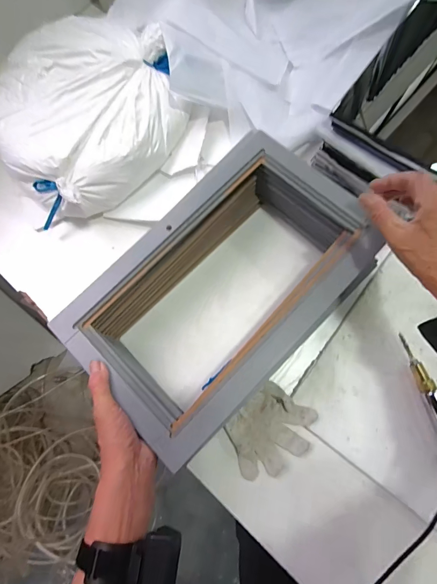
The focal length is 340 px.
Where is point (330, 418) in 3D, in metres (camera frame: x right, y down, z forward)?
(0.169, 0.190, 0.506)

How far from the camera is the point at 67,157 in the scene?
1.821 feet

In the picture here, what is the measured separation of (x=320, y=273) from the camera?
1.486 feet

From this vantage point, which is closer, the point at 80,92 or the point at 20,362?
the point at 80,92

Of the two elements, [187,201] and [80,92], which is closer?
[187,201]

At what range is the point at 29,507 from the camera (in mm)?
1081

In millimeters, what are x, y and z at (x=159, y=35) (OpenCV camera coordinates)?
(-103, -444, 582)

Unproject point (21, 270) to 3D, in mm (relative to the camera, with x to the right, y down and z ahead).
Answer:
(-359, -39, 611)

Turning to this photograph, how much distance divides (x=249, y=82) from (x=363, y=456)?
660mm

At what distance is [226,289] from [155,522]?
3.511 feet

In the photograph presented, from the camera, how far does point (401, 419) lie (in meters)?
0.504

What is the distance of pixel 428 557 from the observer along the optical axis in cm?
46.7

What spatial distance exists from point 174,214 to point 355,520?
52.6 cm

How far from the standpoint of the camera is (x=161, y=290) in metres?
0.560

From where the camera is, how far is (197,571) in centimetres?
115.7

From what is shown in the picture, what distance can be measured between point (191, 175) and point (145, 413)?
405mm

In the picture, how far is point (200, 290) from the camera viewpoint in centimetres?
56.8

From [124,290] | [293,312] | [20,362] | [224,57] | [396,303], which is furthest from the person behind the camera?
[20,362]

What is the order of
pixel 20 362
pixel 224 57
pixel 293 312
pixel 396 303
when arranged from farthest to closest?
pixel 20 362 > pixel 224 57 > pixel 396 303 > pixel 293 312

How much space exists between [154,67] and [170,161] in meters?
0.166

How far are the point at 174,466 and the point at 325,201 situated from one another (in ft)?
1.316

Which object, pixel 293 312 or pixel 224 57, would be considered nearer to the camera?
pixel 293 312

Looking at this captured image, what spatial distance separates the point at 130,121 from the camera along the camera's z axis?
560mm
